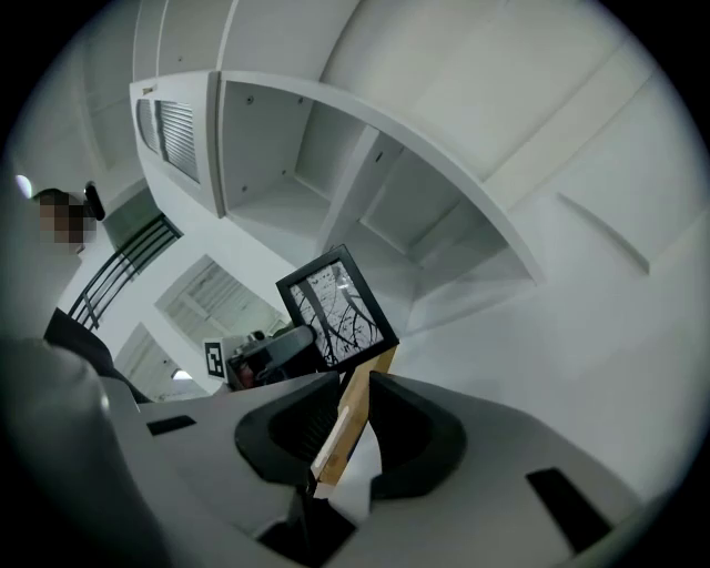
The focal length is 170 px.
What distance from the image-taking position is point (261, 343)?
243mm

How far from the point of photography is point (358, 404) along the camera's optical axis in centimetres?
51.0

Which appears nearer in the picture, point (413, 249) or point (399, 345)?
point (399, 345)

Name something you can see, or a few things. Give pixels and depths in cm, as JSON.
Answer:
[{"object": "tan wooden strip", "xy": [357, 403], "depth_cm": 51.6}]

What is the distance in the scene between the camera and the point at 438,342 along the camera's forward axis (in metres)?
0.26

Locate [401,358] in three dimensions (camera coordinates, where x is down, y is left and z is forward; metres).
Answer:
(0.147, -0.098, 0.327)

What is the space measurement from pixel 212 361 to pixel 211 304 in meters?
2.90

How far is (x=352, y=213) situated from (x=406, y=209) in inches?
7.49

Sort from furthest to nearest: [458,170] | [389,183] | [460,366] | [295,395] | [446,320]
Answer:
1. [389,183]
2. [446,320]
3. [460,366]
4. [458,170]
5. [295,395]

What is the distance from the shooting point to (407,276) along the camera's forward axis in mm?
440

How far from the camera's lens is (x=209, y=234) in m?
1.03

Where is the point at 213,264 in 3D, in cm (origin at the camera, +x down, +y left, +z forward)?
(-27.8, 165.8, 163.2)

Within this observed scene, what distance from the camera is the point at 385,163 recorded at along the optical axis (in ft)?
0.76

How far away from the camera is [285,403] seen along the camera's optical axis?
0.195 feet

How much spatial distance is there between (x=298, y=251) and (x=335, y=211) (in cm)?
16.0

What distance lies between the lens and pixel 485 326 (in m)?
0.19

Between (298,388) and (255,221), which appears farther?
(255,221)

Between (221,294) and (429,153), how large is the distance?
124.91 inches
